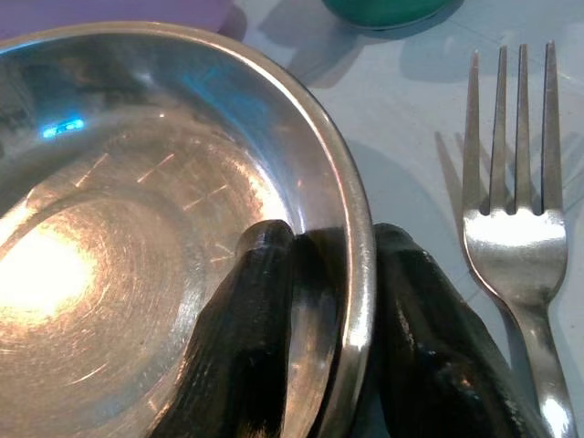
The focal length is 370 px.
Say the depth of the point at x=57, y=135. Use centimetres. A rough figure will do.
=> 14
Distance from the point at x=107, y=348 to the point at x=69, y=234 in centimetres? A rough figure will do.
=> 5
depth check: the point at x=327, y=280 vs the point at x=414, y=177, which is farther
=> point at x=414, y=177
